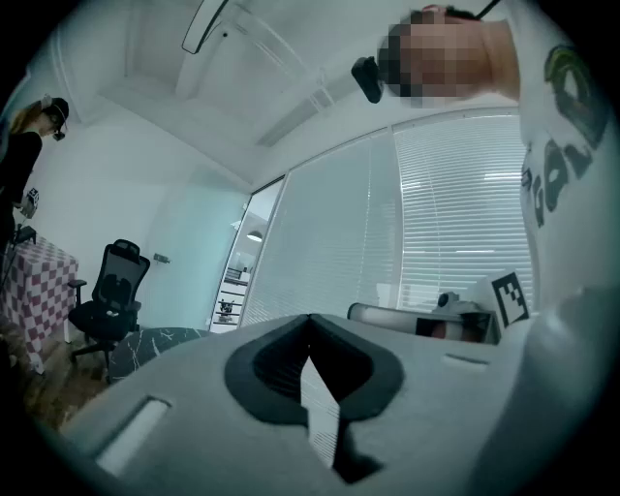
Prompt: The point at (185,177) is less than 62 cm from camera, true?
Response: No

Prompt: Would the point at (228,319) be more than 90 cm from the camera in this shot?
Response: Yes

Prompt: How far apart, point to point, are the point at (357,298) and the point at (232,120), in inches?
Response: Approximately 126.4 in.

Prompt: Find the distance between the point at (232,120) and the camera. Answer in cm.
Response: That's 195.8 cm.

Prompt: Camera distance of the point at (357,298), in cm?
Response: About 64.5 cm.

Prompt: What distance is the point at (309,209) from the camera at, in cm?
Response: The camera is 111.5 cm from the point at (309,209).

